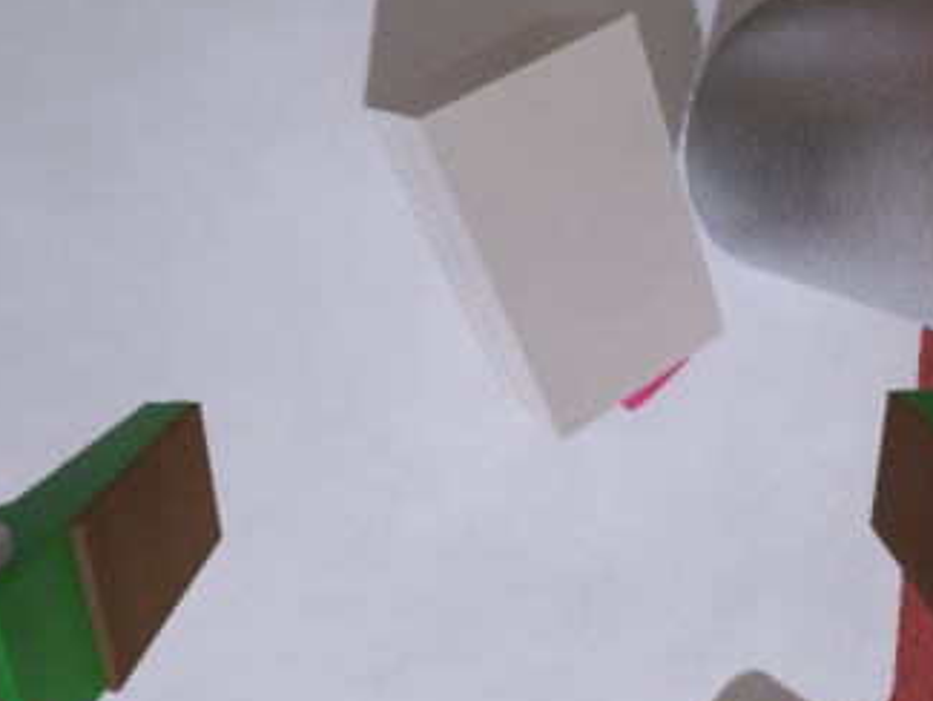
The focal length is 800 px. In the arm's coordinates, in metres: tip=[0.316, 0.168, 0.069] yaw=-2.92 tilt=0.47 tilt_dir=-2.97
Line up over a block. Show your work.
Block: at (555, 214)
Where the gripper would land: (341, 271)
Error right in the image ≈ 0.035 m
Error up in the image ≈ 0.016 m
Image right, in the arm's axes = (cos(yaw), sin(yaw)) = (cos(-2.92), sin(-2.92)) = (-0.976, -0.220)
Image up, in the arm's axes = (-sin(yaw), cos(yaw)) = (0.220, -0.976)
Move = error right × image right + error up × image up = 0.035 × (-0.976, -0.220) + 0.016 × (0.220, -0.976) = (-0.031, -0.023) m
Target = tip + move = (0.316, 0.168) + (-0.031, -0.023) = (0.285, 0.145) m
Distance to move = √((-0.031)² + (-0.023)²) = 0.039 m
Lined up before moving (within 0.02 m)? 0.039 ≥ 0.02, so no
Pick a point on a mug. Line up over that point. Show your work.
Mug: at (891, 90)
Where the gripper would land: (341, 271)
Error right in the image ≈ 0.099 m
Error up in the image ≈ 0.038 m
Image right, in the arm's axes = (cos(yaw), sin(yaw)) = (cos(-2.92), sin(-2.92)) = (-0.976, -0.220)
Image up, in the arm's axes = (-sin(yaw), cos(yaw)) = (0.220, -0.976)
Move = error right × image right + error up × image up = 0.099 × (-0.976, -0.220) + 0.038 × (0.220, -0.976) = (-0.088, -0.059) m
Target = tip + move = (0.316, 0.168) + (-0.088, -0.059) = (0.228, 0.109) m
Distance to move = √((-0.088)² + (-0.059)²) = 0.106 m
Lined up before moving (within 0.02 m)? 0.106 ≥ 0.02, so no
